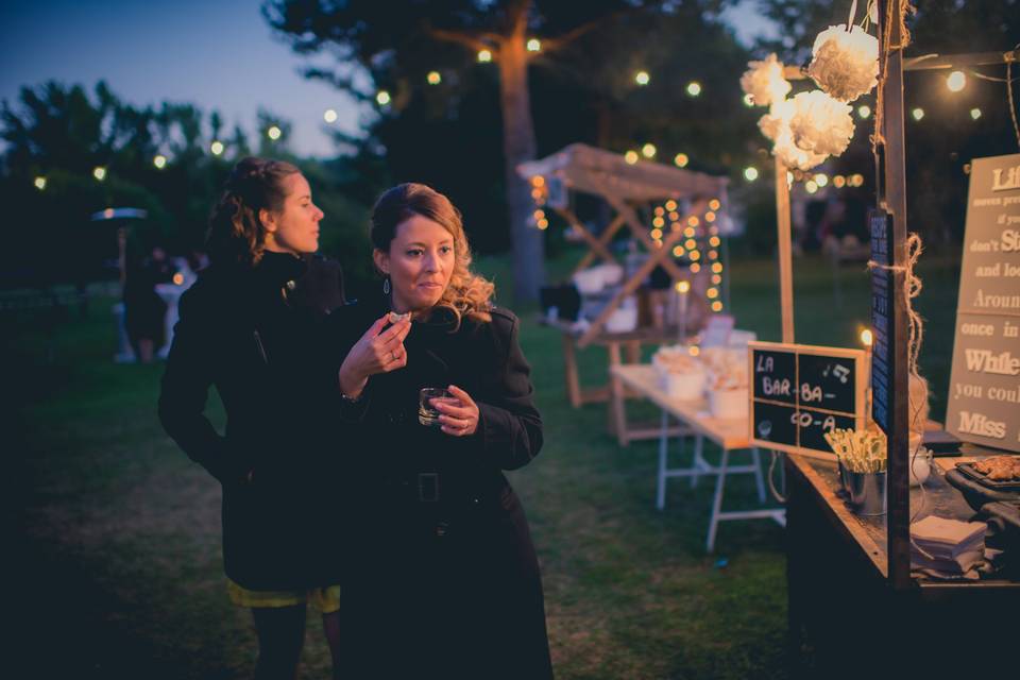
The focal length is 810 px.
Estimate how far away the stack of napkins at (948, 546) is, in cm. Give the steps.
Edges: (910, 545), (985, 545)
Physical span ≈ 18.3 cm
Span in the image = 985 - 910 = 75 px
Depth = focal length × physical span / span in the image = 810 × 18.3 / 75 = 197.6 cm
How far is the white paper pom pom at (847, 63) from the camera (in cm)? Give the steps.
Edges: (843, 24), (843, 101)
Physical span ≈ 20.3 cm
Span in the image = 101 - 24 = 77 px
Depth = focal length × physical span / span in the image = 810 × 20.3 / 77 = 213.5 cm
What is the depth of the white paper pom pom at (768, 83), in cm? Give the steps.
Edges: (753, 60), (771, 106)
Physical span ≈ 17.5 cm
Span in the image = √((771 - 753)² + (106 - 60)²) = 49 px
Depth = focal length × physical span / span in the image = 810 × 17.5 / 49 = 289.3 cm
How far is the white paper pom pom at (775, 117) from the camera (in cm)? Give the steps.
Edges: (792, 99), (762, 135)
Physical span ≈ 15.8 cm
Span in the image = √((792 - 762)² + (135 - 99)²) = 47 px
Depth = focal length × physical span / span in the image = 810 × 15.8 / 47 = 272.3 cm
